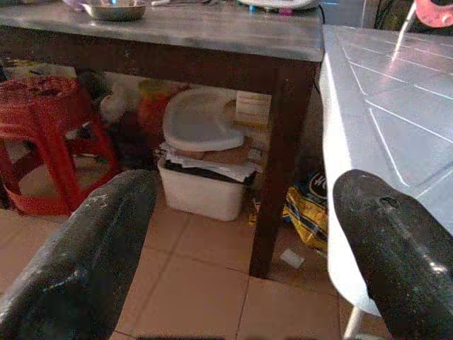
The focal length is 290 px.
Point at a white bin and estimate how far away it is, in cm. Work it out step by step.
Pixel: (214, 198)
Endpoints: (163, 181), (240, 207)
Apparent size = √((240 − 163)² + (207 − 181)²) = 81 px
Actual size ≈ 29.0 cm
Depth = focal length × actual size / apparent size = 290 × 29.0 / 81 = 103.8 cm
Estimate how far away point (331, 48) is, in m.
0.475
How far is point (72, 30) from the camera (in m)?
0.534
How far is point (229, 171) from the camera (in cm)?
92.0
